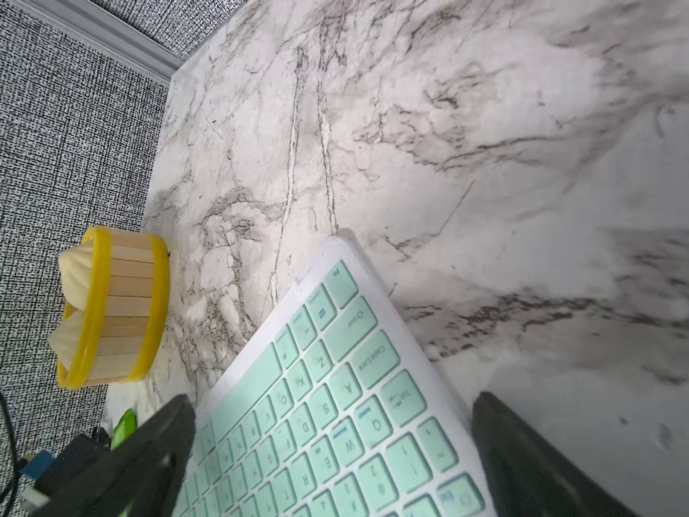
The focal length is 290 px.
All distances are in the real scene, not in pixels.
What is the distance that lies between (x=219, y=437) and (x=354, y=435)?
0.394 feet

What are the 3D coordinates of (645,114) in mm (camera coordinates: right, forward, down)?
(86, 84, -38)

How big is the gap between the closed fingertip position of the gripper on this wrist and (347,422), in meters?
0.04

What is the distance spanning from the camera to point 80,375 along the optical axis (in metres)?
0.27

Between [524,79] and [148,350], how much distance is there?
1.179 ft

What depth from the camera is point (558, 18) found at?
102mm

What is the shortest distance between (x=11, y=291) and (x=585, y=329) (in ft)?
2.08

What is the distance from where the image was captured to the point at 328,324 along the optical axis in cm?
14.5

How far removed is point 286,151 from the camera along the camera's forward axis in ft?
0.65

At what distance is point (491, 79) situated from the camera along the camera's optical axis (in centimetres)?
11.3

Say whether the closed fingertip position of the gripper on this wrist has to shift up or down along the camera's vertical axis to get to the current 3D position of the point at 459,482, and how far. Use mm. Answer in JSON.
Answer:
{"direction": "down", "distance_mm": 19}

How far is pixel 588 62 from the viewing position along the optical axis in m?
0.10

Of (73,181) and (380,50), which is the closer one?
(380,50)

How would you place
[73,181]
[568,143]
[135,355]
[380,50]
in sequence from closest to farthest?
[568,143], [380,50], [135,355], [73,181]

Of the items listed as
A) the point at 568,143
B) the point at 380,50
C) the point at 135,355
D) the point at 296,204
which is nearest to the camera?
the point at 568,143

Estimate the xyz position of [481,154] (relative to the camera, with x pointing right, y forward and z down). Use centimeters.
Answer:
(5.2, 11.1, -3.7)

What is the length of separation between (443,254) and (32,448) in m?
0.66

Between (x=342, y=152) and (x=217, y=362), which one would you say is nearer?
(x=342, y=152)

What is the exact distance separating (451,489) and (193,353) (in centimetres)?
22.4

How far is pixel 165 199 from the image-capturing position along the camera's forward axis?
1.233 ft

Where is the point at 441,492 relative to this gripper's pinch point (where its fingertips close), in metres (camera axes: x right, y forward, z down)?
(0.034, 0.003, 0.024)

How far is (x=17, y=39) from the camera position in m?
0.37

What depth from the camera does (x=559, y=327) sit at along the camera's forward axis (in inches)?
3.49

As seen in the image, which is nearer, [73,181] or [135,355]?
[135,355]

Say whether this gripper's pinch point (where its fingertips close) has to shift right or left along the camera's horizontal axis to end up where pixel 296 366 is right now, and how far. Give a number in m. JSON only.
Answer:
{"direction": "left", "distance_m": 0.024}

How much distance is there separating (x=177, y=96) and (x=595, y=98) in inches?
19.46

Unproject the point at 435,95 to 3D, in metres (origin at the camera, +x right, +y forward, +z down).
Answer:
(0.040, 0.127, -0.067)
